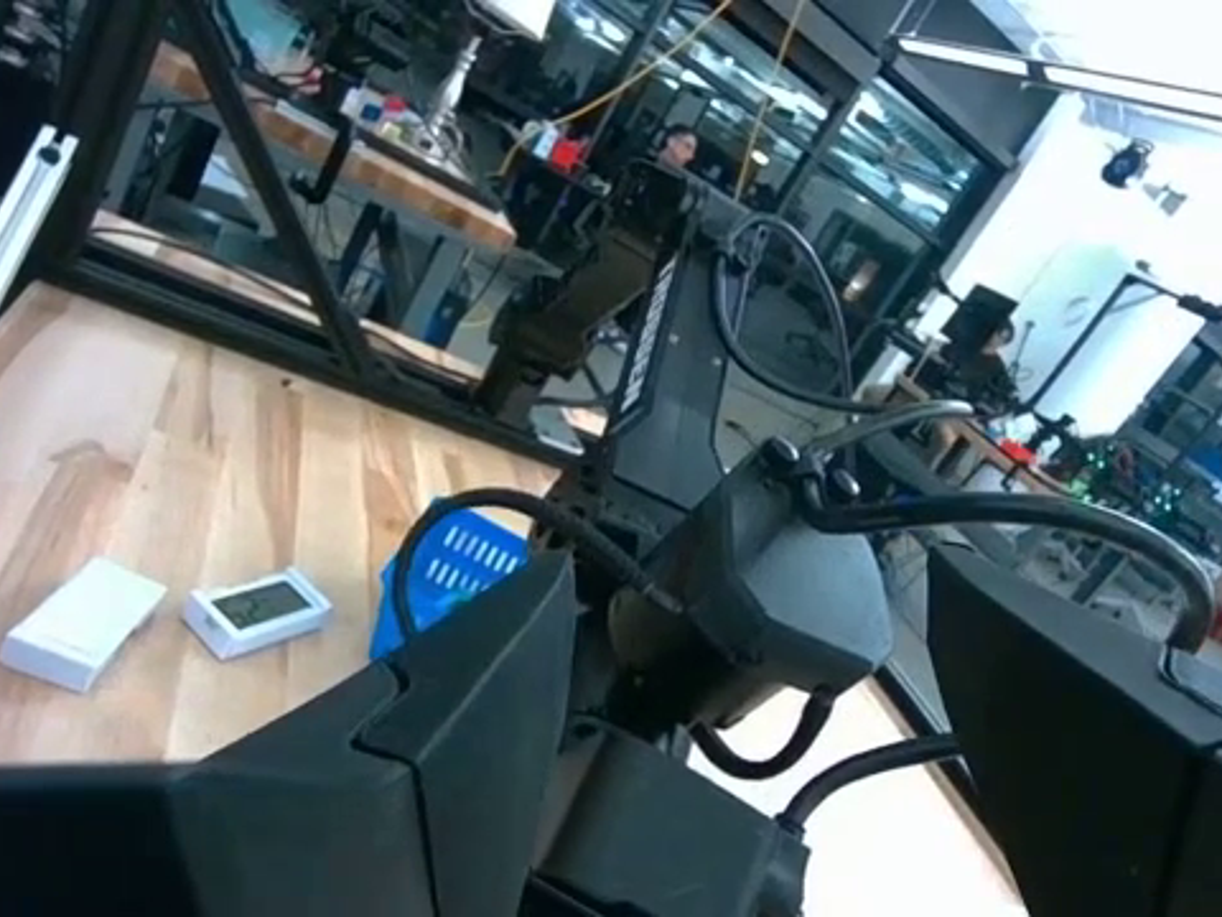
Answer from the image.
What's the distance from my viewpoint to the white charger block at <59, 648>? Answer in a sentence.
Looking through the camera, the white charger block at <59, 648> is about 33 centimetres away.
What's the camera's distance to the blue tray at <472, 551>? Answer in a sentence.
Measured from the camera, the blue tray at <472, 551> is 52 centimetres away.
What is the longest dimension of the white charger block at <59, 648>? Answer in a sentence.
The span of the white charger block at <59, 648> along its longest direction is 6 centimetres.
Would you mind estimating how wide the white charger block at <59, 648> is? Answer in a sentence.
To fit around the white charger block at <59, 648>, the fingers should spread 4 centimetres.
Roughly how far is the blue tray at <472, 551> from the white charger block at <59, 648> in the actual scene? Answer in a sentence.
The blue tray at <472, 551> and the white charger block at <59, 648> are 23 centimetres apart.
